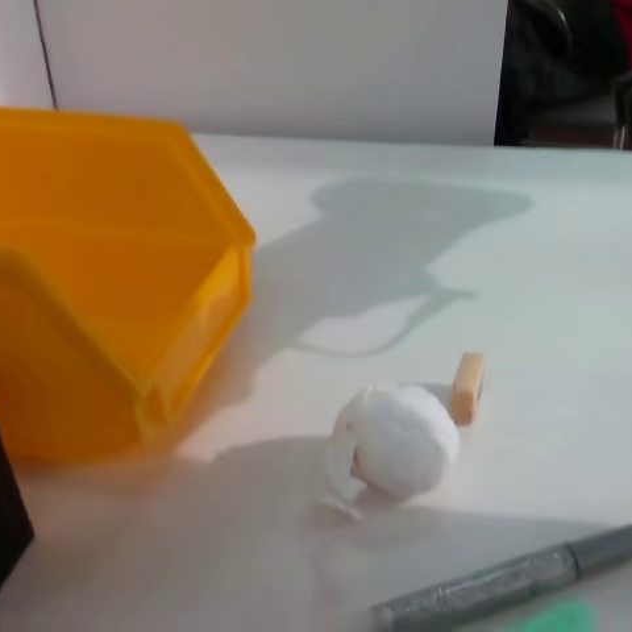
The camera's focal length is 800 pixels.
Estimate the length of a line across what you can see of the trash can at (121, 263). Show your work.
Physical span: about 16.1 cm
Edges: (121, 117), (121, 456)
Span in pixels = 456 - 117 = 339 px
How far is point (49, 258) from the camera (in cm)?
42.1
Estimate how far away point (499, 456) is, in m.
0.362
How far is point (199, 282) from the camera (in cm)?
40.8
